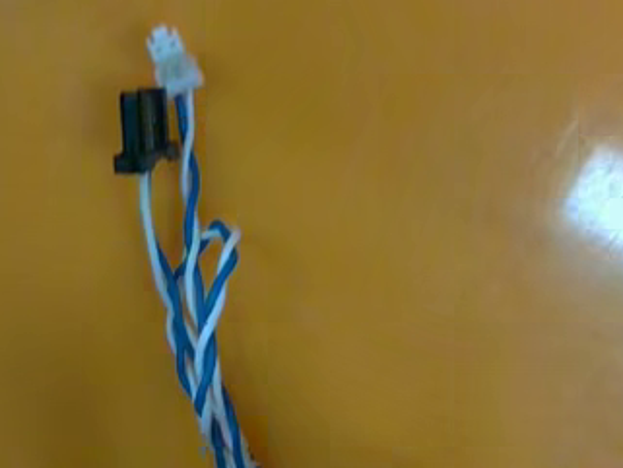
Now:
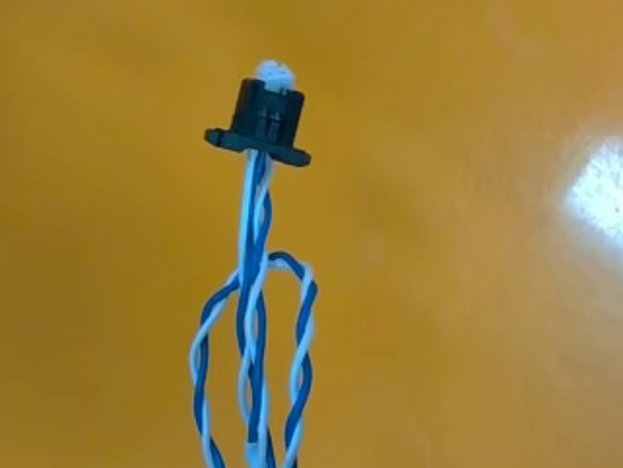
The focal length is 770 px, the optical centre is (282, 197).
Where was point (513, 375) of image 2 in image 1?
[533, 457]
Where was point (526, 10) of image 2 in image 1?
out of view
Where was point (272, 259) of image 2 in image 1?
moved
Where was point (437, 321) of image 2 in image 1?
[420, 396]
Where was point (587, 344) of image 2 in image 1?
out of view
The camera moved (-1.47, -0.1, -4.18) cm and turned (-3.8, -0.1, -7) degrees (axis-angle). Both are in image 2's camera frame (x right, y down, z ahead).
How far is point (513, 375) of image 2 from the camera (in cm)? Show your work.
Same point in image 1: (533, 457)
Lens distortion: small
Corrected for the turn = (533, 457) rotated by (3.8, 0.1, 7) degrees = (499, 429)
Disparity in y = 429 − 375 = 54 px
Pixels from centre = 429 − 197 = 232 px
Depth = (focal length × move down − pixels from centre × move ahead) / disparity = (770 × (-0.1) − 232 × (-4.18)) / 54 = (-77 − (-969.76)) / 54 = 892.76 / 54 = 16.5 cm
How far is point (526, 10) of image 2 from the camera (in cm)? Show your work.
Same point in image 1: out of view, so can't triangulate
Depth ≈ 15.0 cm
